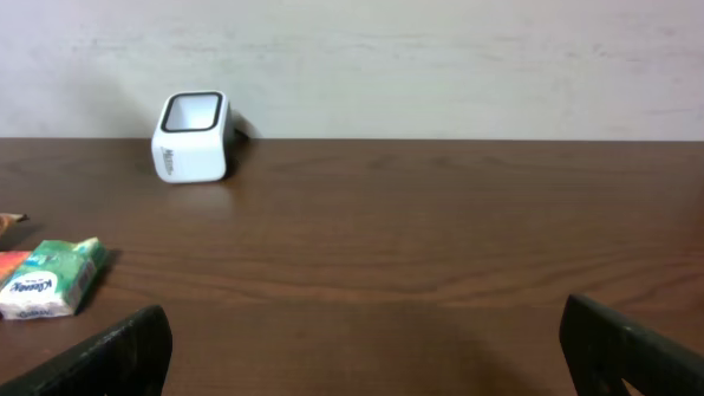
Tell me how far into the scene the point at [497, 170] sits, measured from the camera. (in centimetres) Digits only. 51.2
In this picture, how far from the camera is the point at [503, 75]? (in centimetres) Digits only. 54.3
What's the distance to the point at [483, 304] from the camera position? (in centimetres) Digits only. 31.4
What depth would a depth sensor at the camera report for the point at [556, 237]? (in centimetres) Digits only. 38.7
